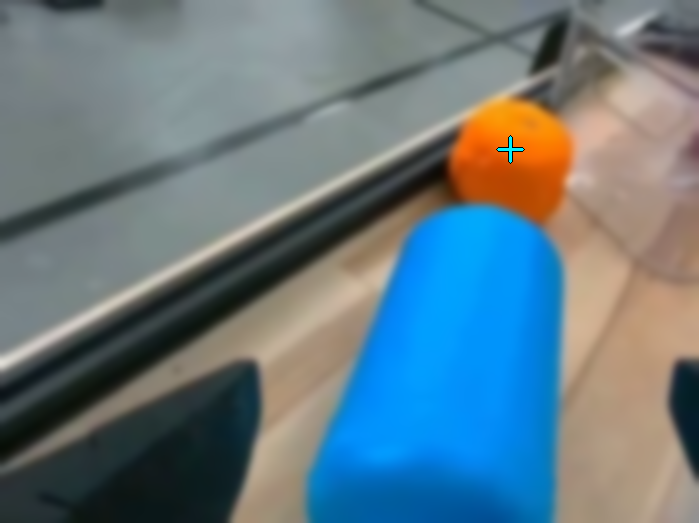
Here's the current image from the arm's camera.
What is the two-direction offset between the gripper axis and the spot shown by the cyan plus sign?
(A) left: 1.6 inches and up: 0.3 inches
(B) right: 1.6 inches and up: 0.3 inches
B
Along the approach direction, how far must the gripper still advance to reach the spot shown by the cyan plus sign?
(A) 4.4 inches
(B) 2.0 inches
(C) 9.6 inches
C
